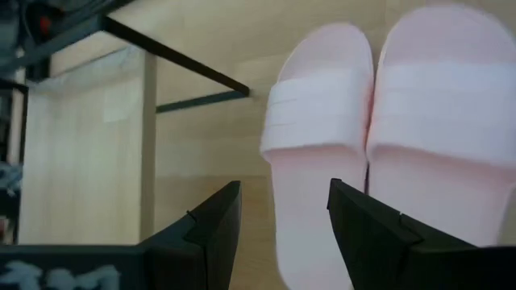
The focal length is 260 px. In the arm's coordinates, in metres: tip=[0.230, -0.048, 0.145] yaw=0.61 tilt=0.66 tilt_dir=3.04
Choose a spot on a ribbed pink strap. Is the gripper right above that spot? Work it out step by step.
Ribbed pink strap: at (445, 103)
Spot straight below the gripper: (355, 174)
Offset right in the image ≈ 0.067 m
Offset up in the image ≈ 0.051 m
Image right, in the arm's axes = (cos(yaw), sin(yaw)) = (cos(0.61), sin(0.61)) = (0.820, 0.573)
Image up, in the arm's axes = (-sin(yaw), cos(yaw)) = (-0.573, 0.820)
Move = offset right · image right + offset up · image up = 0.067 · (0.820, 0.573) + 0.051 · (-0.573, 0.820) = (0.026, 0.080) m
New position = tip + move = (0.230, -0.048) + (0.026, 0.080) = (0.256, 0.032) m
Length of the move = √(0.026² + 0.080²) = 0.084 m
Lined up (within 0.02 m)? 0.084 ≥ 0.02, so no
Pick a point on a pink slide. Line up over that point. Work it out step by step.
Pink slide: at (318, 109)
Spot straight below the gripper: (355, 174)
Offset right in the image ≈ -0.018 m
Offset up in the image ≈ 0.054 m
Image right, in the arm's axes = (cos(yaw), sin(yaw)) = (cos(0.61), sin(0.61)) = (0.820, 0.573)
Image up, in the arm's axes = (-sin(yaw), cos(yaw)) = (-0.573, 0.820)
Move = offset right · image right + offset up · image up = -0.018 · (0.820, 0.573) + 0.054 · (-0.573, 0.820) = (-0.046, 0.034) m
New position = tip + move = (0.230, -0.048) + (-0.046, 0.034) = (0.184, -0.014) m
Length of the move = √((-0.046)² + 0.034²) = 0.057 m
Already lined up (within 0.02 m)? 0.057 ≥ 0.02, so no
